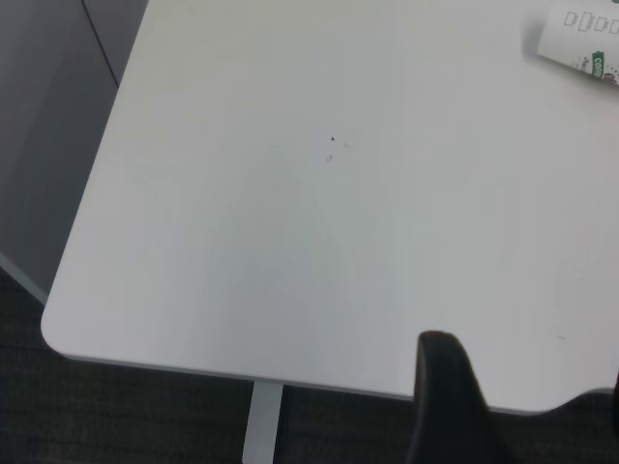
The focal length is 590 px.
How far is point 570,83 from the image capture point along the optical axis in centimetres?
60.0

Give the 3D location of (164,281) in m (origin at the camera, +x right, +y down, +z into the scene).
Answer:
(-0.131, 0.037, 0.513)

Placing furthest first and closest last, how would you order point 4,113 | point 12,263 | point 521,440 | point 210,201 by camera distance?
1. point 521,440
2. point 12,263
3. point 4,113
4. point 210,201

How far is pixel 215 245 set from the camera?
0.527 meters

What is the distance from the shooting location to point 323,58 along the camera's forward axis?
2.040 feet

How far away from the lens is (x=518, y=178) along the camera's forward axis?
0.552m

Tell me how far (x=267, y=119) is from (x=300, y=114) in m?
0.033

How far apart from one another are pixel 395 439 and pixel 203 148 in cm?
76.1

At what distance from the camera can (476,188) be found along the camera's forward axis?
548 millimetres

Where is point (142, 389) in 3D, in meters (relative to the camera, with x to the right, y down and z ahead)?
(-0.343, 0.297, 1.180)

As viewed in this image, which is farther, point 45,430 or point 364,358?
point 45,430

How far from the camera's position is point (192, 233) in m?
0.533

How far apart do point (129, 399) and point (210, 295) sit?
76.8 cm

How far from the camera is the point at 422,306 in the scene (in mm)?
497

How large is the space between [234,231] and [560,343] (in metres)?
0.290

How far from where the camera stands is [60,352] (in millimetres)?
484

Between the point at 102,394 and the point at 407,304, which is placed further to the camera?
the point at 102,394
